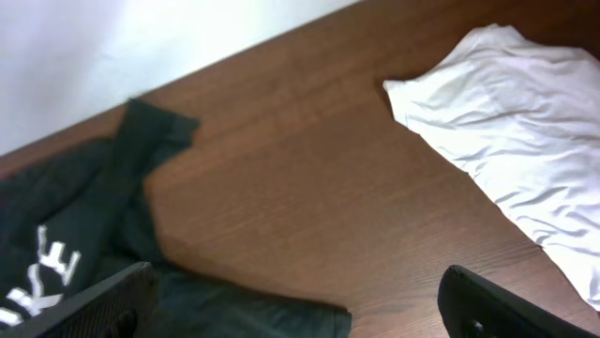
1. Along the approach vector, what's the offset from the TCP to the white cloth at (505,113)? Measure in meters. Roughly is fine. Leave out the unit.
0.33
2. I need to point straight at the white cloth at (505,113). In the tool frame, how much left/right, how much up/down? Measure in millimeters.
right 282, down 32
